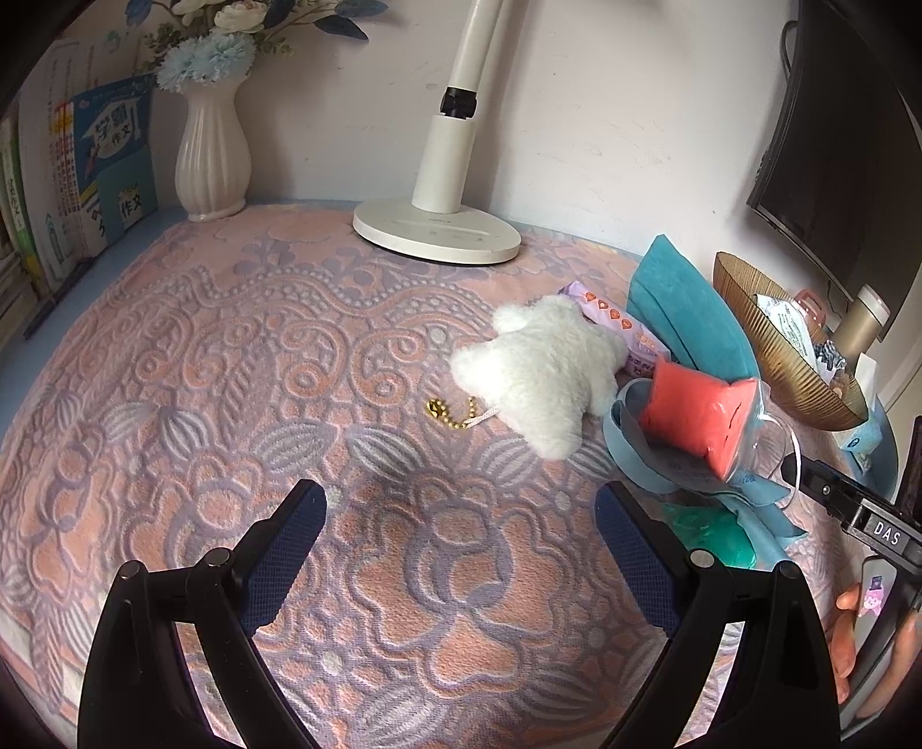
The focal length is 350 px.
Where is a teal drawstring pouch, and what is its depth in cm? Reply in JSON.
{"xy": [686, 311], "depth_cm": 17.2}
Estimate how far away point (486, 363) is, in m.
0.169
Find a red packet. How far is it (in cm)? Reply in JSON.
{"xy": [698, 412], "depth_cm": 14.6}
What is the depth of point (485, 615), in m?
0.111
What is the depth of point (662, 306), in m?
0.186
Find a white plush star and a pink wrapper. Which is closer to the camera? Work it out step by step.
White plush star: at (542, 369), depth ≈ 16.3 cm
Pink wrapper: at (623, 328), depth ≈ 19.5 cm
Compare the depths: 16.3 < 19.5
Closer: white plush star
